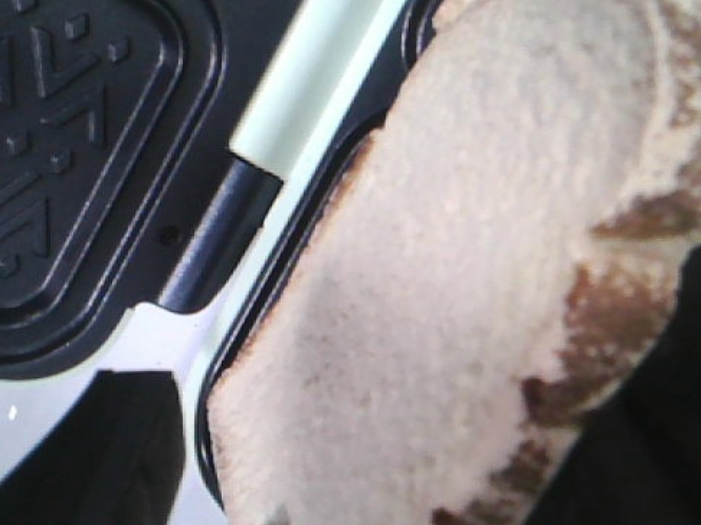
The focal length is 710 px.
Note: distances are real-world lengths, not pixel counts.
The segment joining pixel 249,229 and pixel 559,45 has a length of 0.134 metres.
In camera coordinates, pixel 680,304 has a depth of 0.136 metres.
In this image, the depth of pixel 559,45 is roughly 0.097 metres.
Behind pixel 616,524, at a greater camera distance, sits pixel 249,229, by 0.136 metres.
